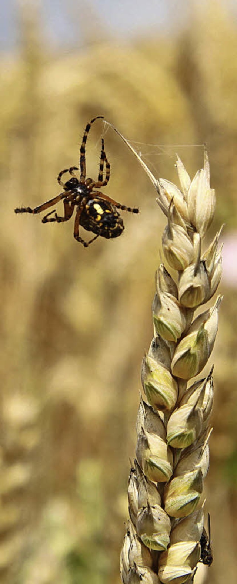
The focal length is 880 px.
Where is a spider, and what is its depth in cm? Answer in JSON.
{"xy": [86, 199], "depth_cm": 15.8}
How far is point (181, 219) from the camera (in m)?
0.102
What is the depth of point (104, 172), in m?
0.168
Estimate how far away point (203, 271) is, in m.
0.100
